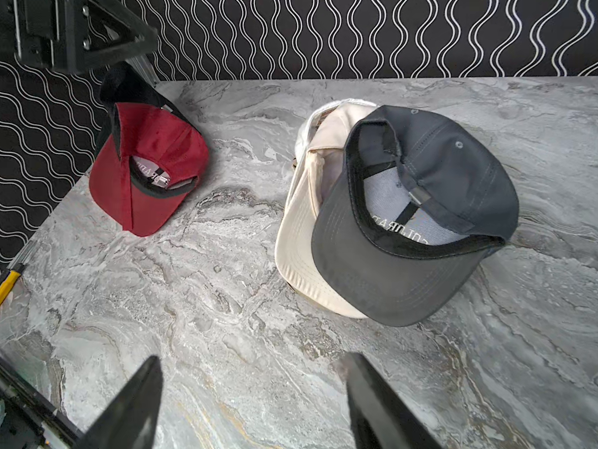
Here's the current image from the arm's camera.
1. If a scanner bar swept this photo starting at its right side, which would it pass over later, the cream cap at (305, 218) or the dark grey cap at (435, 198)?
the cream cap
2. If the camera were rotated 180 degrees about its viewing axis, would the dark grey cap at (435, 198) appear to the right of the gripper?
no
